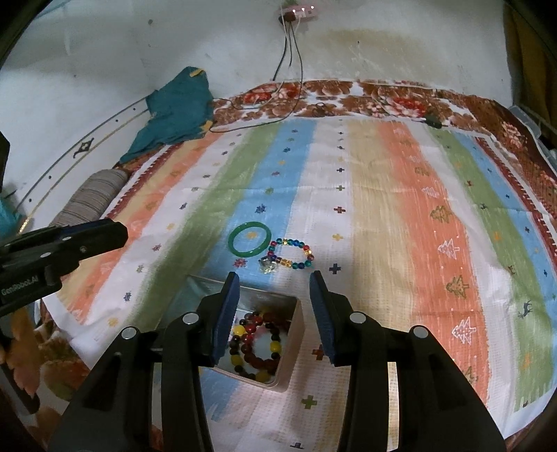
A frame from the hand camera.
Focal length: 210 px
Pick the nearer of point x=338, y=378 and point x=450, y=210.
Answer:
point x=338, y=378
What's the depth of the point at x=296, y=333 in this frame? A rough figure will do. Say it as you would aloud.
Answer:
nineteen centimetres
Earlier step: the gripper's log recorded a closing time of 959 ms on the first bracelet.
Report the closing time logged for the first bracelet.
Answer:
959 ms
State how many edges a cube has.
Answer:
A cube has twelve edges.
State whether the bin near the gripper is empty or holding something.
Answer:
The bin is holding beaded items.
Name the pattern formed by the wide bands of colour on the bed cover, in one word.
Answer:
striped
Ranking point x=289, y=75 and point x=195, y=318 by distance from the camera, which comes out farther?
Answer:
point x=289, y=75
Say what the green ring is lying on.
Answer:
the bed cover
